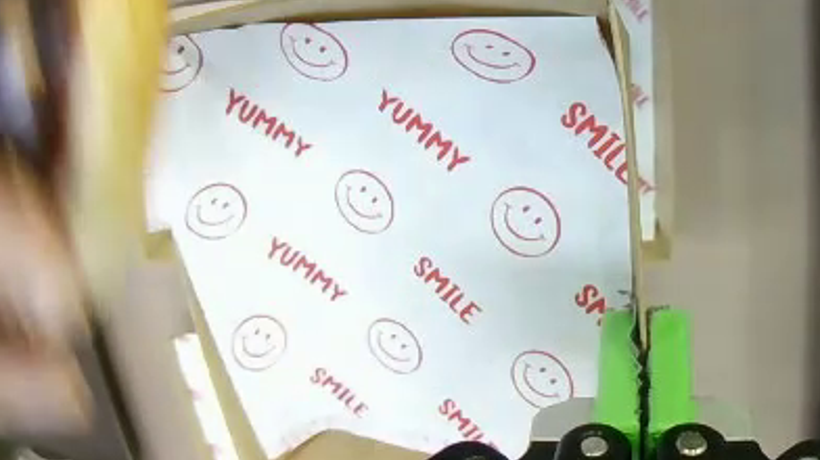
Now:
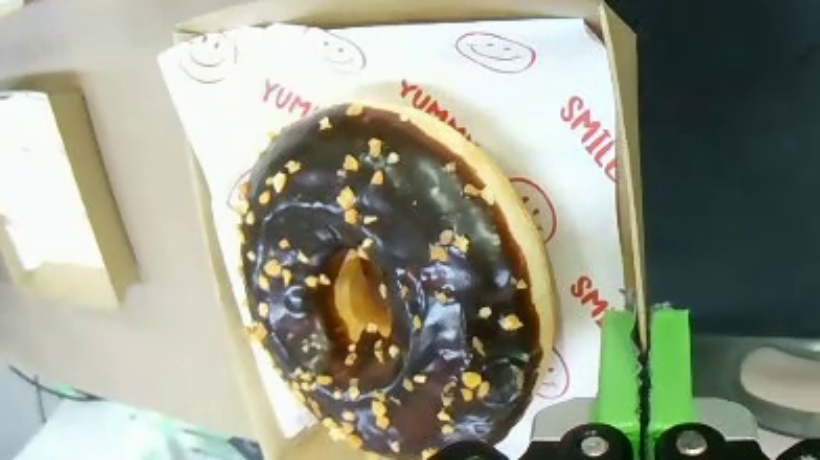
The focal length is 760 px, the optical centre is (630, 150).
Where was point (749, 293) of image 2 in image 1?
out of view
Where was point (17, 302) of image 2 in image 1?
out of view
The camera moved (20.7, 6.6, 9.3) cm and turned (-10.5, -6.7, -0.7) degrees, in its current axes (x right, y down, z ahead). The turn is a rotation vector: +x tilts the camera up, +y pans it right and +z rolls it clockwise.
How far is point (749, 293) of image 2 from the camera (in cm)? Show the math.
Match in image 1: out of view, so can't triangulate
Depth by eye ≈ 33.1 cm
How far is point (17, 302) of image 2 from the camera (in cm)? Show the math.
Match in image 1: out of view, so can't triangulate
Depth by eye ≈ 47.1 cm
